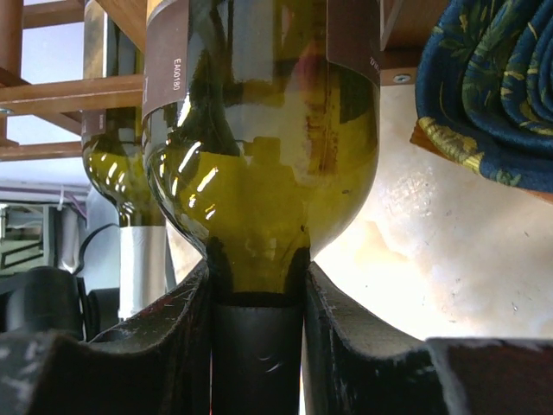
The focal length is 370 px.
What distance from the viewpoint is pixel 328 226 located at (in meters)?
0.103

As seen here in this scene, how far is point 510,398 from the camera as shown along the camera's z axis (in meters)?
0.031

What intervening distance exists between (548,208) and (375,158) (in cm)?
7.7

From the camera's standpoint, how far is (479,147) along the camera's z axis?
0.089 meters

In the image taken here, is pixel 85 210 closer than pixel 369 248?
No

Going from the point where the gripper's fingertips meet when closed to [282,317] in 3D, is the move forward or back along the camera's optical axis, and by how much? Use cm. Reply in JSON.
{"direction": "back", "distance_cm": 6.4}

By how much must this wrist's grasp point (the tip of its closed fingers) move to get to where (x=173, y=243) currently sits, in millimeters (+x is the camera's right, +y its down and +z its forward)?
(-104, 17, 249)

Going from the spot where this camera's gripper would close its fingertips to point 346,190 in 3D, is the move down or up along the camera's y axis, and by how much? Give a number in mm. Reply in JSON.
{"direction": "up", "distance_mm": 26}

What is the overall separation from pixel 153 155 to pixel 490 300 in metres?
0.138

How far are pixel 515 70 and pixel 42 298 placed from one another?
38.7cm

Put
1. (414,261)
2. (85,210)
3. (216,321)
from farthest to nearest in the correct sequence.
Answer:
(85,210) > (414,261) > (216,321)

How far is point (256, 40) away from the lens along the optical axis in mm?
89

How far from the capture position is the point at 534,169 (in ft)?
0.272

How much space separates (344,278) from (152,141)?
143mm

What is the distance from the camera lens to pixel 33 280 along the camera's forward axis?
34.8cm

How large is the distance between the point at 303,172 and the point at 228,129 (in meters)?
0.021

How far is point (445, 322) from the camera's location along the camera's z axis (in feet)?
0.534

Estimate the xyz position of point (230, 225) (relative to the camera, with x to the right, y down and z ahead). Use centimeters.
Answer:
(-1.2, 0.5, 9.7)

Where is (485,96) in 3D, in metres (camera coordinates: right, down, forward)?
(0.059, -0.032, 0.106)

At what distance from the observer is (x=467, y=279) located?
0.513 ft

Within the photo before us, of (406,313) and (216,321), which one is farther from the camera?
(406,313)

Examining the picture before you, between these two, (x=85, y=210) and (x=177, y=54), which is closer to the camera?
(x=177, y=54)

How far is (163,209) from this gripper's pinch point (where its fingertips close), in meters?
0.053

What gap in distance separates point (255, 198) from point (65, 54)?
470 mm

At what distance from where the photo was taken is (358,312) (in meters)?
0.083

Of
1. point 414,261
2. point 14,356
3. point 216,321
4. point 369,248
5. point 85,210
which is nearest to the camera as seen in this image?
point 14,356

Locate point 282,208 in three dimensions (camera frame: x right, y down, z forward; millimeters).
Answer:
(1, 0, 95)
